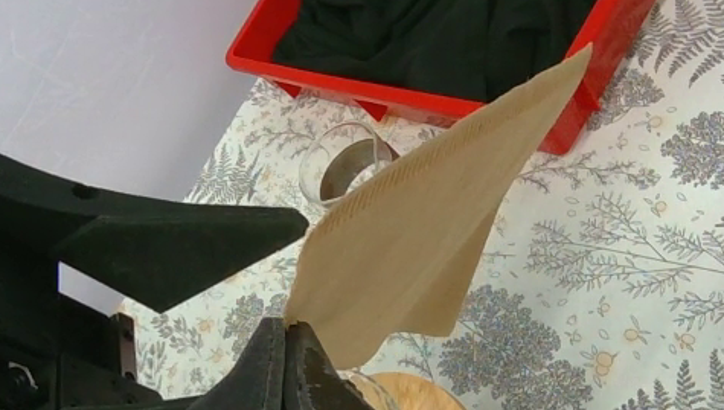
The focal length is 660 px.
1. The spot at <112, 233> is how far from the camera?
223 millimetres
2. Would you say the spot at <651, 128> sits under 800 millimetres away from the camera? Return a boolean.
true
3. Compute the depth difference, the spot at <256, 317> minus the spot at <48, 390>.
470 millimetres
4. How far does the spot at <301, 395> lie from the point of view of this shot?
94 millimetres
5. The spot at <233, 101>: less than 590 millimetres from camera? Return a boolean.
false
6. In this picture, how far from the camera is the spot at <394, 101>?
585 millimetres
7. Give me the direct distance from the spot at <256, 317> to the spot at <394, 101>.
258 millimetres
